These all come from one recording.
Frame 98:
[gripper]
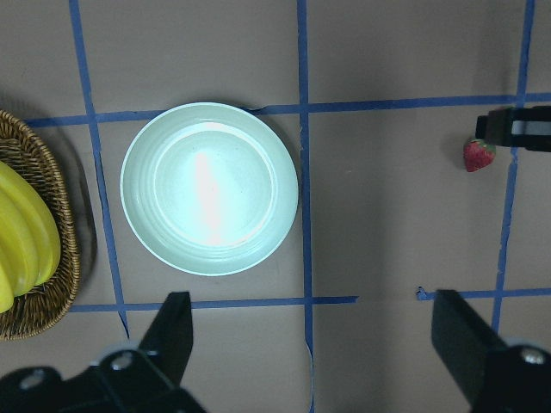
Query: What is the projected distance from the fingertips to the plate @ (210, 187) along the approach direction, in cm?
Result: 30.8 centimeters
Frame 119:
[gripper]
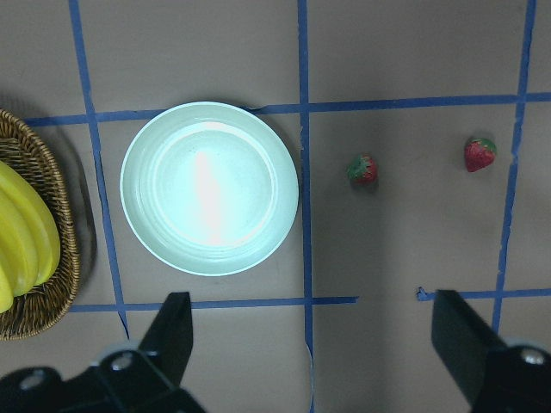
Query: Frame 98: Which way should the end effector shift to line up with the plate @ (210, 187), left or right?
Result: Left
